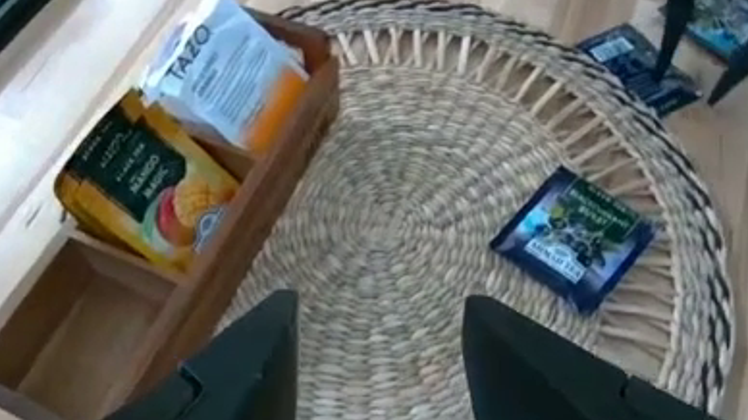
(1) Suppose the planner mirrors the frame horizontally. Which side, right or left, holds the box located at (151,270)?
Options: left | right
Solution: right
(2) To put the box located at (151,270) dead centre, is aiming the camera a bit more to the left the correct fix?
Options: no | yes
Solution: yes
